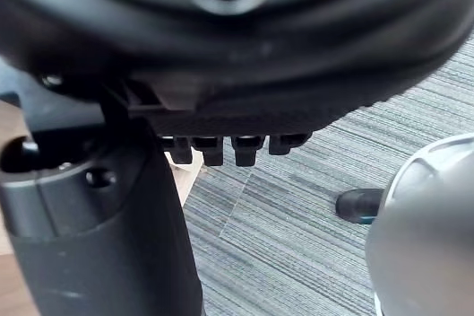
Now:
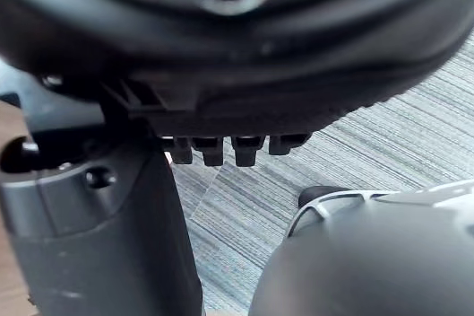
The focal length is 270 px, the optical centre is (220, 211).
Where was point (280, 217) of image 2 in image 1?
[316, 226]
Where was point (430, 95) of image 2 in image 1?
[464, 84]
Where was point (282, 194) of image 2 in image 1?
[316, 202]
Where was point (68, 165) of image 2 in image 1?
on the gripper
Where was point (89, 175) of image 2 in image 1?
on the gripper
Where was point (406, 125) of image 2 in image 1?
[443, 117]
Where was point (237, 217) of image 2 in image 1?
[269, 231]
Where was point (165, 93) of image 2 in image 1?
on the gripper
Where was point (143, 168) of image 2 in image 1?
on the gripper
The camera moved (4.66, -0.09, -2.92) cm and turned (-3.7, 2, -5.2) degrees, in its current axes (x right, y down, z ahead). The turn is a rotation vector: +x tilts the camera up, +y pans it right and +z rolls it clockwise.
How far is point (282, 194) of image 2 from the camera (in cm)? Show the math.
Same point in image 1: (316, 202)
Lens distortion: small
Without the rotation = (316, 202) rotated by (3.7, -2, 5.2) degrees = (307, 193)
Shift in x = 307 - 282 = 25 px
Pixels from centre = 307 - 220 = 87 px
Depth = (focal length · move right - pixels from centre · move ahead) / shift = (270 · 4.66 - 87 · (-2.92)) / 25 = (1258.2 - (-254.04)) / 25 = 1512.24 / 25 = 60.5 cm
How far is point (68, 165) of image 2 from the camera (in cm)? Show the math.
Same point in image 1: it moves with the camera, so can't triangulate
Depth by eye ≈ 5.0 cm
